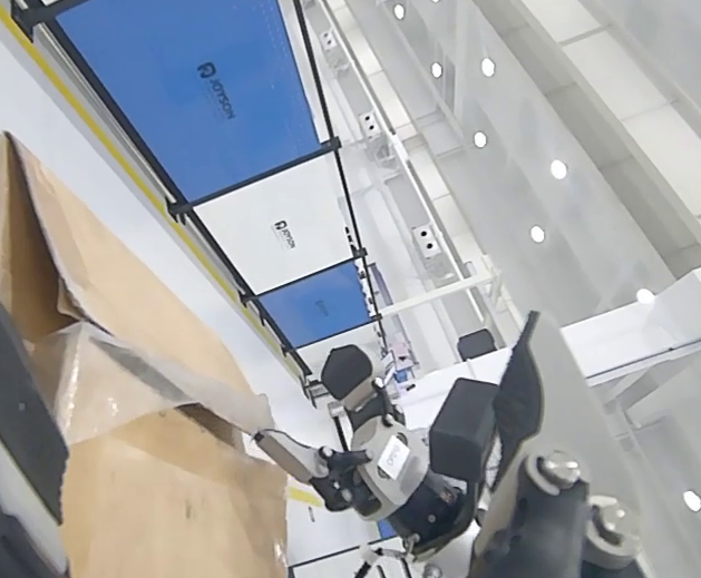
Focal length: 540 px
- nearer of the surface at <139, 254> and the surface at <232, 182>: the surface at <139, 254>
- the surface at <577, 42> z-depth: 25.4 feet
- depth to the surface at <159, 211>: 9.9 feet
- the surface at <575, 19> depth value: 25.5 feet
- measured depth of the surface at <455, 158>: 30.4 feet
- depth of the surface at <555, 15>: 25.5 feet
